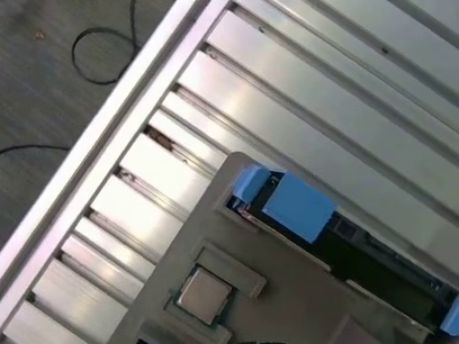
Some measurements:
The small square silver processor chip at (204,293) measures 3.3 cm across.
